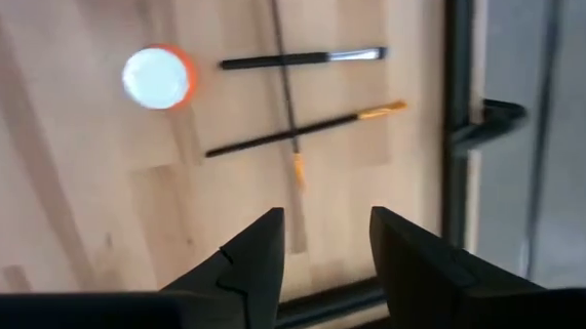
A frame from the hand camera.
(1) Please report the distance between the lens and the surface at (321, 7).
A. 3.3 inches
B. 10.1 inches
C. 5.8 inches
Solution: B
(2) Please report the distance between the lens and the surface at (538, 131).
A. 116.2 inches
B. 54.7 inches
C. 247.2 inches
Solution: B
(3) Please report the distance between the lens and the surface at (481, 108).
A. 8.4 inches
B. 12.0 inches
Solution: B
